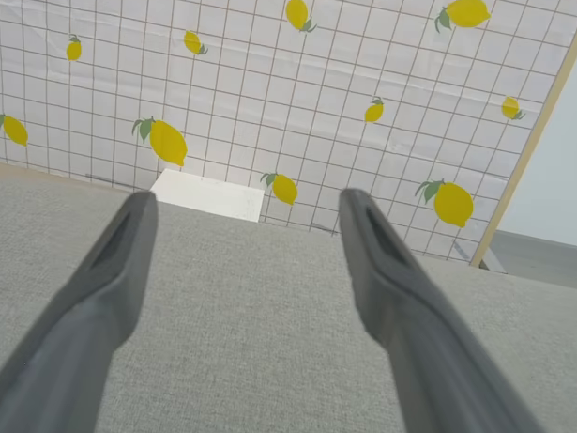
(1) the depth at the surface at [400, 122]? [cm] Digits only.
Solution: 87.6
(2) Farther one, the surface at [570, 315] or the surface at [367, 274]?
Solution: surface at [570, 315]
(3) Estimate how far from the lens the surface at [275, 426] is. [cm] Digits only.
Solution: 25.4
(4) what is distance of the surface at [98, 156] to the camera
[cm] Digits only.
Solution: 93.0
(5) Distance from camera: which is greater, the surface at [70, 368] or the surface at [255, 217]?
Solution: surface at [255, 217]
